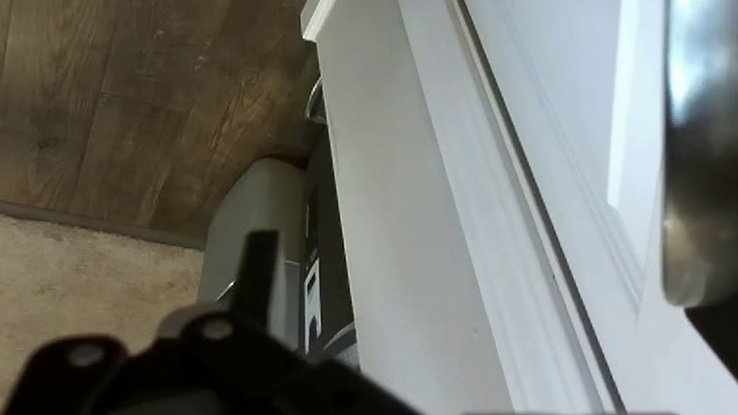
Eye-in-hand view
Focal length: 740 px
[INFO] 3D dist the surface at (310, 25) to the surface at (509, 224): 67.8 cm.
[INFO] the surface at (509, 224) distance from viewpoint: 54.7 cm.
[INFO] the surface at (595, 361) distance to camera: 44.6 cm.
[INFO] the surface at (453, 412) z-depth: 56.5 cm.
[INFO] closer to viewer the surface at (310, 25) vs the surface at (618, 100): The surface at (618, 100).
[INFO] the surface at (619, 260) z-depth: 44.7 cm.
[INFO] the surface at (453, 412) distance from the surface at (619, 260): 19.1 cm.
